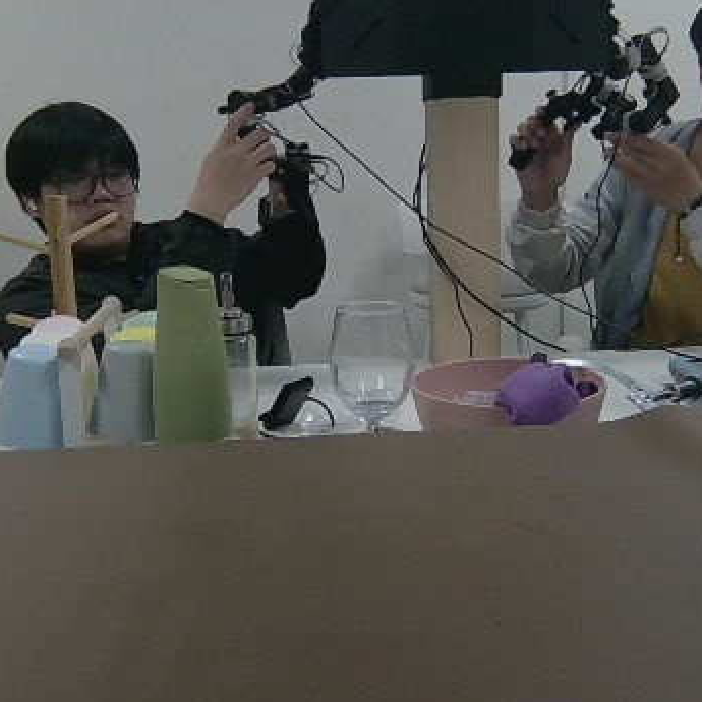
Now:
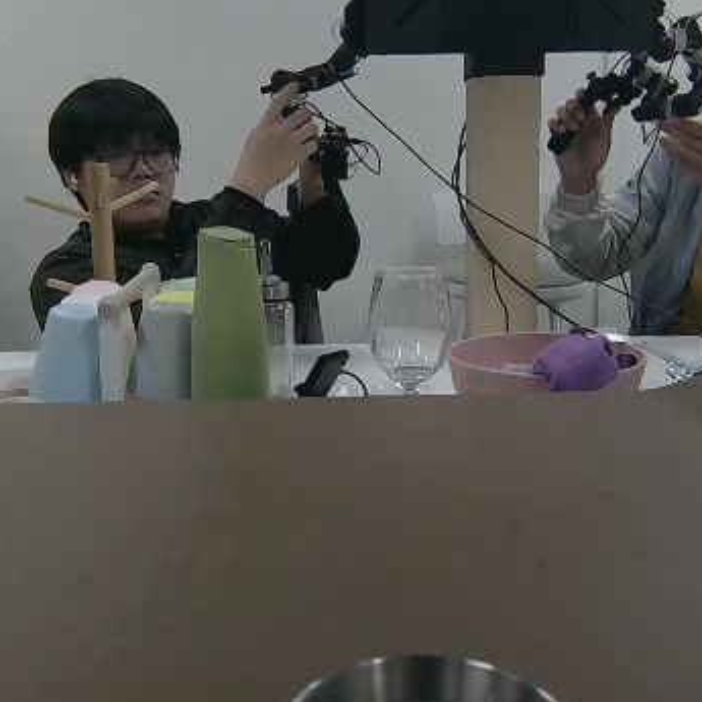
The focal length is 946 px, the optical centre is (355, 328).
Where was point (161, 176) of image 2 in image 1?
[121, 198]
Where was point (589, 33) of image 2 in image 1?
[544, 54]
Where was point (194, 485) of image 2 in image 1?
[155, 542]
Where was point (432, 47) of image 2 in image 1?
[390, 70]
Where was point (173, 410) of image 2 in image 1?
[135, 455]
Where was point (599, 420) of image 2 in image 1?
[558, 457]
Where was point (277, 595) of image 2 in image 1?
[237, 666]
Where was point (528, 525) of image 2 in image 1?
[487, 580]
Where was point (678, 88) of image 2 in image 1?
[636, 105]
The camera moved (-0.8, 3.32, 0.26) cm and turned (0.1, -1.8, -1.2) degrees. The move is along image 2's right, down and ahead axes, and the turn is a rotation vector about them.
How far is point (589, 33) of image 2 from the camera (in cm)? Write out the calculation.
In image 1: (544, 54)
Lens distortion: small
With the camera's turn undone = (544, 54) rotated by (-0.1, 1.8, 1.2) degrees = (581, 58)
Disparity in y = 58 - 33 = 25 px
Pixels from centre = 58 - 328 = -270 px
Depth = (focal length · move down - pixels from centre · move ahead) / disparity = (946 · 3.32 - (-270) · 0.26) / 25 = (3140.72 - (-70.2)) / 25 = 3210.92 / 25 = 128.4 cm
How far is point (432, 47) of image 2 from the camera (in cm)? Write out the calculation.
In image 1: (390, 70)
Lens distortion: small
With the camera's turn undone = (390, 70) rotated by (-0.1, 1.8, 1.2) degrees = (425, 72)
Disparity in y = 72 - 47 = 25 px
Pixels from centre = 72 - 328 = -256 px
Depth = (focal length · move down - pixels from centre · move ahead) / disparity = (946 · 3.32 - (-256) · 0.26) / 25 = (3140.72 - (-66.56)) / 25 = 3207.28 / 25 = 128.3 cm
